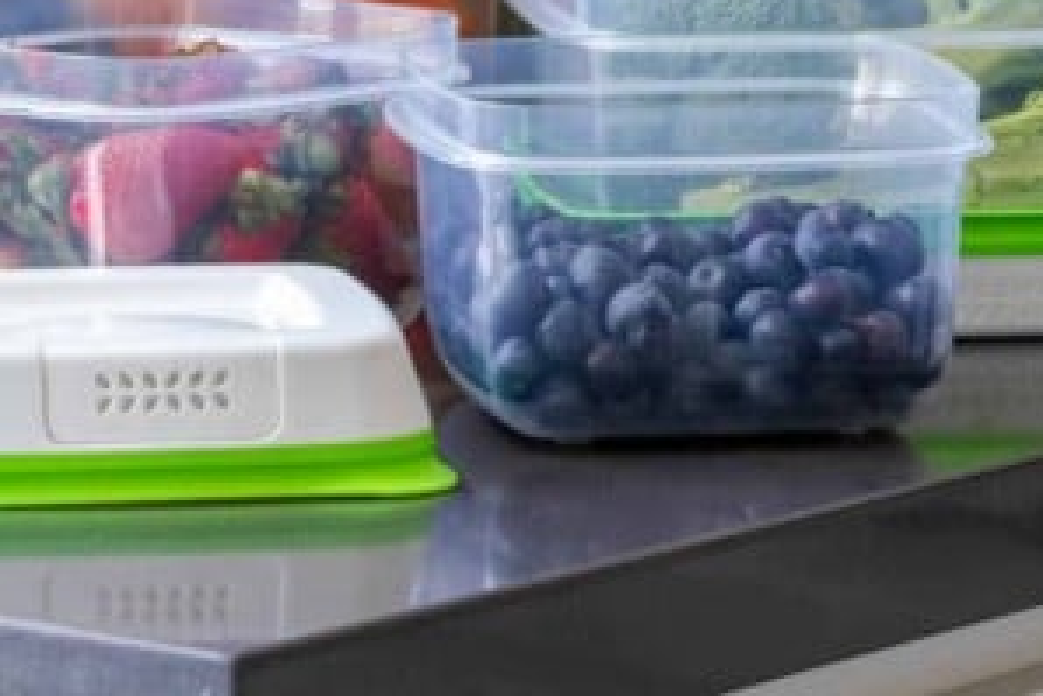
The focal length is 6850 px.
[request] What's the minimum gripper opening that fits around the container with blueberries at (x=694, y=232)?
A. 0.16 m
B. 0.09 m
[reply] A. 0.16 m
